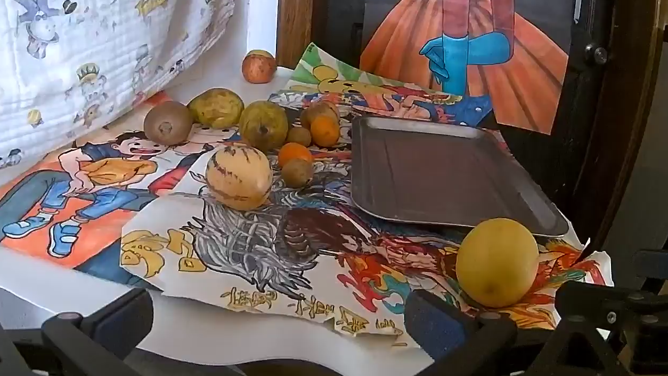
Q1. Across, is the kiwi @ (167, 125) bigger than 130 mm?
(a) Yes (b) No
A1. b

Q2. Let me know the depth of the tray @ (415, 171).
(a) 642 mm (b) 263 mm (c) 411 mm (d) 168 mm
A2. c

